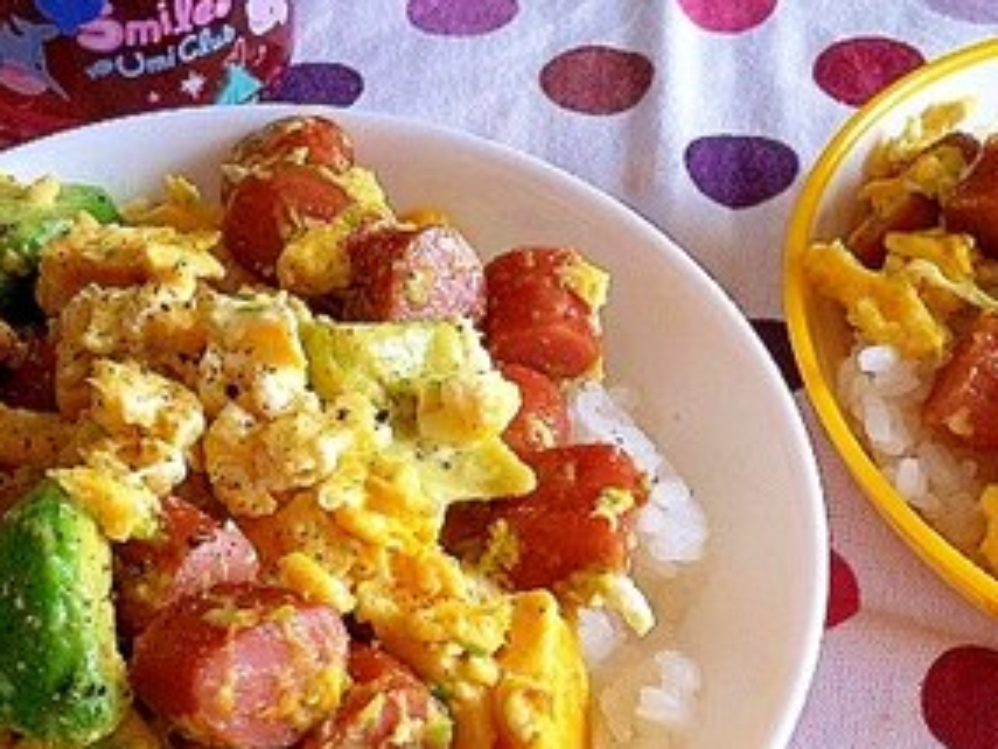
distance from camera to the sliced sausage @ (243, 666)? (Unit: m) 0.396 m.
